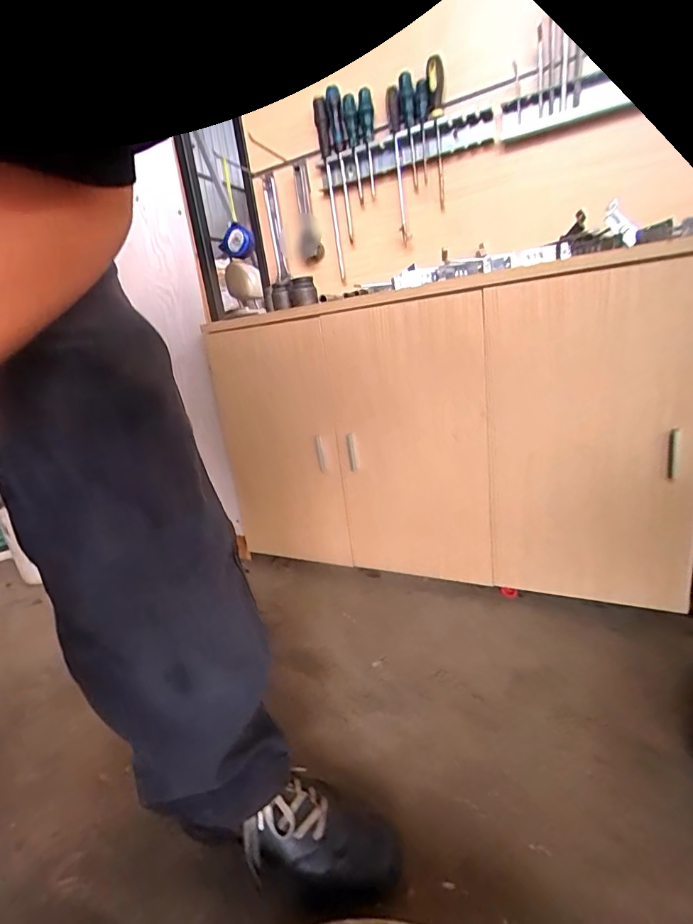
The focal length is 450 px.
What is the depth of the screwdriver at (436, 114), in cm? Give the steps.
Edges: (439, 55), (440, 207)
Actual size across the view ≈ 29.0 cm
Size in pixels = √((440 - 439)² + (207 - 55)²) = 152 px
Depth = focal length × actual size / size in pixels = 450 × 29.0 / 152 = 85.9 cm
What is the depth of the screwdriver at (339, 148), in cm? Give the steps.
Edges: (327, 87), (353, 244)
Actual size across the view ≈ 33.8 cm
Size in pixels = √((353 - 327)² + (244 - 87)²) = 159 px
Depth = focal length × actual size / size in pixels = 450 × 33.8 / 159 = 95.7 cm
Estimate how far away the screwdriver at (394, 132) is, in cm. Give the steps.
Edges: (390, 86), (405, 246)
Actual size across the view ≈ 32.3 cm
Size in pixels = √((405 - 390)² + (246 - 86)²) = 161 px
Depth = focal length × actual size / size in pixels = 450 × 32.3 / 161 = 90.3 cm
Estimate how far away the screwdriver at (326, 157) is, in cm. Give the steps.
Edges: (321, 95), (342, 285)
Actual size across the view ≈ 41.7 cm
Size in pixels = √((342 - 321)² + (285 - 95)²) = 191 px
Depth = focal length × actual size / size in pixels = 450 × 41.7 / 191 = 98.2 cm
